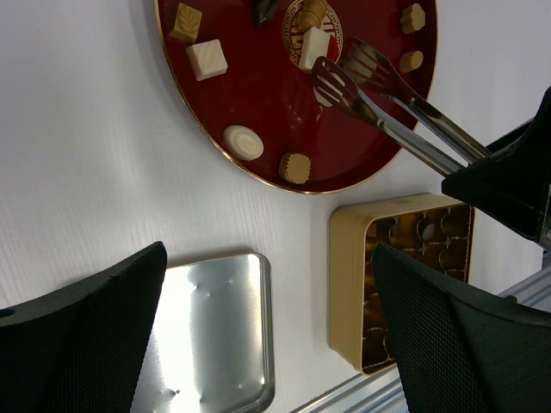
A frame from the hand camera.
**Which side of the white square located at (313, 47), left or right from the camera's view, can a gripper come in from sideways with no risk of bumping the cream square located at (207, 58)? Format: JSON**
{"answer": "right"}

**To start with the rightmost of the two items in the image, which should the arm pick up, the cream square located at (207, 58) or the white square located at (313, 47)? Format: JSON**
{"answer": "the white square"}

